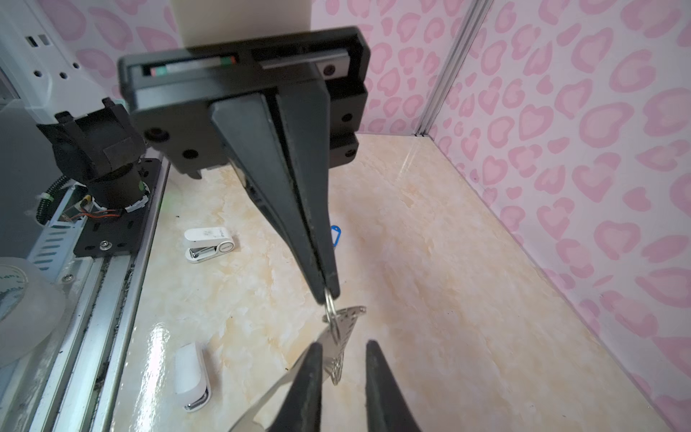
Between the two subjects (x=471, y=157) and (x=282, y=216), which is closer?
(x=282, y=216)

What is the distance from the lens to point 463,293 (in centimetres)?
43.0

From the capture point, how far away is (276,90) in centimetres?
9.5

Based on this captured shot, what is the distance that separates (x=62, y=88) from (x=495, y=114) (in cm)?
78.9

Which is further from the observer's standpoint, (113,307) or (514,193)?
(514,193)

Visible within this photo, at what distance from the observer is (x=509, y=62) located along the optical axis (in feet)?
1.905

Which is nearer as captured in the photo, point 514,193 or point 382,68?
point 514,193

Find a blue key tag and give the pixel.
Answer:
(335,236)

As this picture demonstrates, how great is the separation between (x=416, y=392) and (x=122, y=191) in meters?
0.490

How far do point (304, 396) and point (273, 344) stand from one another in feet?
0.922

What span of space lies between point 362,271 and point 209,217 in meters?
0.276

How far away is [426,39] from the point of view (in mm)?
662

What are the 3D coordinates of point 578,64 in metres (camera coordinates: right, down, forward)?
(0.450, -0.274, 0.463)

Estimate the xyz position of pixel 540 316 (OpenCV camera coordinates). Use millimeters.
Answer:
(353, 168, 434)

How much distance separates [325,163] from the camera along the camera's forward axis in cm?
9.7

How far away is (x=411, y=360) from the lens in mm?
339

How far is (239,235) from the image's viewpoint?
405mm

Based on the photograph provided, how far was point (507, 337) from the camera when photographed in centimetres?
39.4
